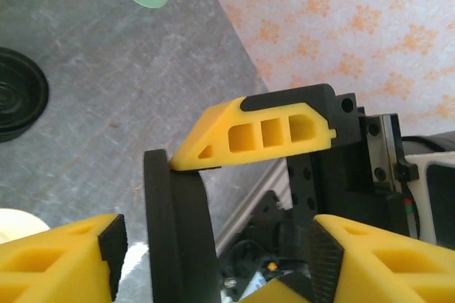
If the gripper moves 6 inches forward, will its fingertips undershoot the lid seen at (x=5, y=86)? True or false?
true
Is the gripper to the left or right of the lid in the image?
right
